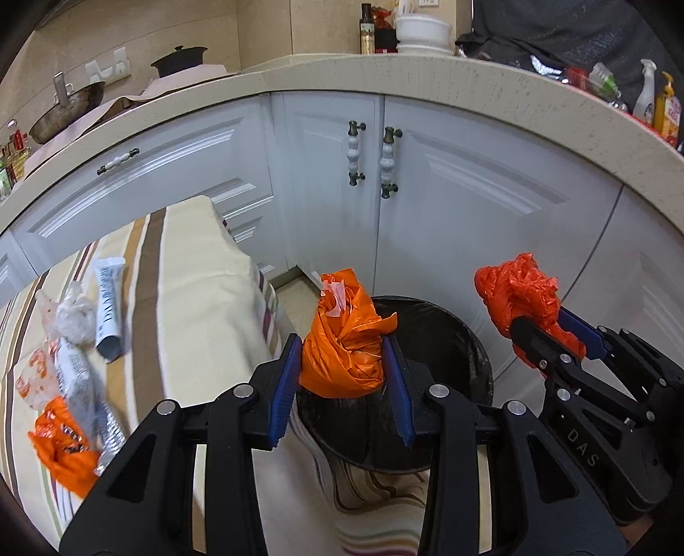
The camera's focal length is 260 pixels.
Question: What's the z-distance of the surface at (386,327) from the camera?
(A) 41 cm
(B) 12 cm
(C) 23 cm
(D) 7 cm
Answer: (B)

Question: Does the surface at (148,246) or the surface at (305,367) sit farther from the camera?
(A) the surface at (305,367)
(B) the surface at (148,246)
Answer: (B)

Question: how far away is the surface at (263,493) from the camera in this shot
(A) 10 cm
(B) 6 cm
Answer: (A)

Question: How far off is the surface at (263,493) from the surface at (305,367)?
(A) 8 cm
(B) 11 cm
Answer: (A)

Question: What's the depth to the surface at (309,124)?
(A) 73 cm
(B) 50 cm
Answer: (B)

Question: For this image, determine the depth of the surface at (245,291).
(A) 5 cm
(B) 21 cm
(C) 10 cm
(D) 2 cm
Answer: (B)

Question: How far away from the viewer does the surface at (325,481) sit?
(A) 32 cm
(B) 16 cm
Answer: (B)

